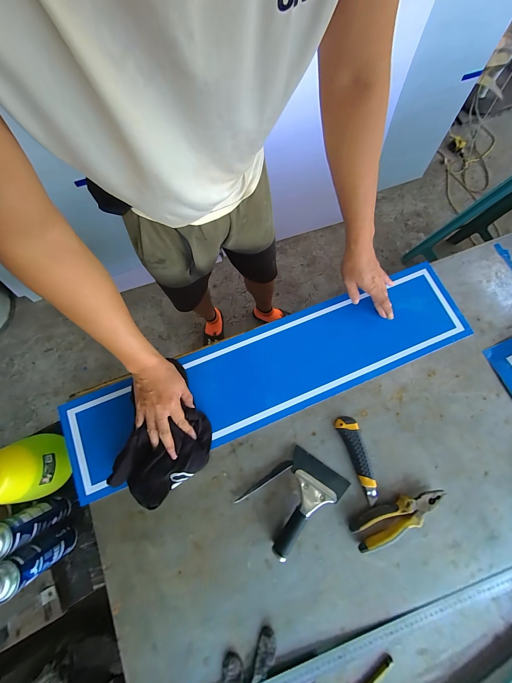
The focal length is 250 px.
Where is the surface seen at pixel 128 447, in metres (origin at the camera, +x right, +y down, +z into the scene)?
(-0.237, 0.197, 0.463)

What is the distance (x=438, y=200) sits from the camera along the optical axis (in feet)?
5.046

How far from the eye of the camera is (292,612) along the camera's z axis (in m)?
0.444

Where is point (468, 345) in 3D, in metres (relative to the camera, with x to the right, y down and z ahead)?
(0.490, 0.010, 0.574)

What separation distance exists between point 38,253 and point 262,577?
626mm

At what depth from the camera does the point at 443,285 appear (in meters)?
0.594

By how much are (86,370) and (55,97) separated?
4.470 ft

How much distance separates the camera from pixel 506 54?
131.6 centimetres

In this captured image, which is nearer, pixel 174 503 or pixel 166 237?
pixel 174 503

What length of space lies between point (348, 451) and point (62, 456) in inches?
25.44

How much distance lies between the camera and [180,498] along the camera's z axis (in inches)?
19.04

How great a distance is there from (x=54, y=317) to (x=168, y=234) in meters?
1.201

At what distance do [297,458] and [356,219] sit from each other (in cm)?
46.4

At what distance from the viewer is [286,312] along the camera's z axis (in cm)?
136.2

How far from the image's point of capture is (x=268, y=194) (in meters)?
0.604

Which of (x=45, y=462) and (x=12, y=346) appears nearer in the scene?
(x=45, y=462)

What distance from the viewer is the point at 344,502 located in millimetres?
484

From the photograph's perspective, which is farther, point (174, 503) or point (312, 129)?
point (312, 129)

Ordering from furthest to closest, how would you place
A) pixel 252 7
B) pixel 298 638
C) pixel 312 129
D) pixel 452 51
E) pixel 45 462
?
pixel 452 51 → pixel 312 129 → pixel 45 462 → pixel 298 638 → pixel 252 7

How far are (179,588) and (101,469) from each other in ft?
0.850

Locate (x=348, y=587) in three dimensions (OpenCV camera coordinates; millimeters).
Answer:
(167, 445, 450)

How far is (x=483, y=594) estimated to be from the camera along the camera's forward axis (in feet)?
1.483

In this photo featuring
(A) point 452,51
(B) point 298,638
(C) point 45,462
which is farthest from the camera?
(A) point 452,51
